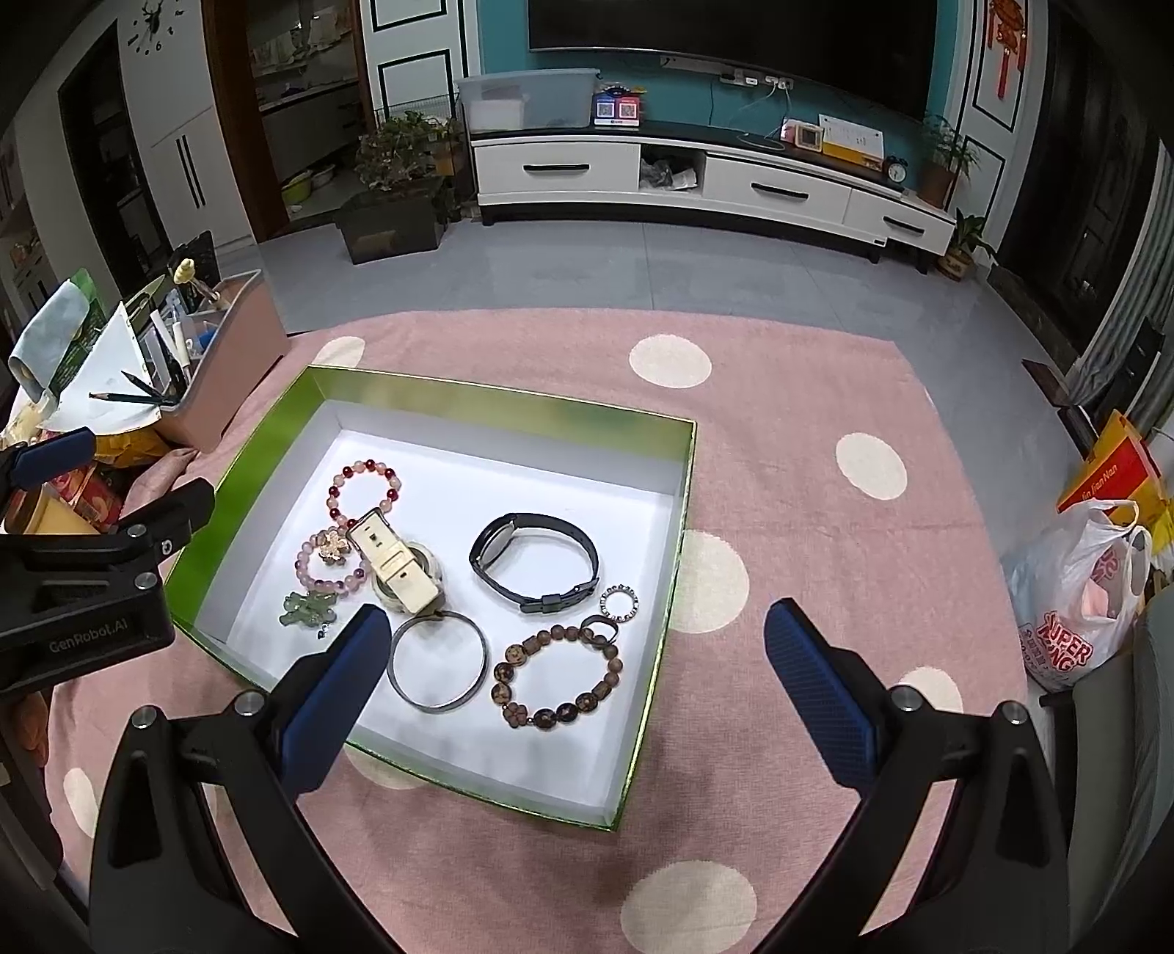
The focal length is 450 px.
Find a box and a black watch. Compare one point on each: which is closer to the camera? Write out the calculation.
Box: pixel (475, 455), depth ~ 31.7 cm
Black watch: pixel (495, 538), depth ~ 26.7 cm
Compare the depths: 26.7 < 31.7
Closer to the camera: black watch
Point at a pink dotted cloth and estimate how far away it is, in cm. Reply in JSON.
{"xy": [735, 809], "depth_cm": 18.3}
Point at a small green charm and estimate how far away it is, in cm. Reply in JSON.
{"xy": [303, 607], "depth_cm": 24.1}
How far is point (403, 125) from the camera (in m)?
1.259
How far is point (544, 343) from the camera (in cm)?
40.1
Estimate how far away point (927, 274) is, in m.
1.531
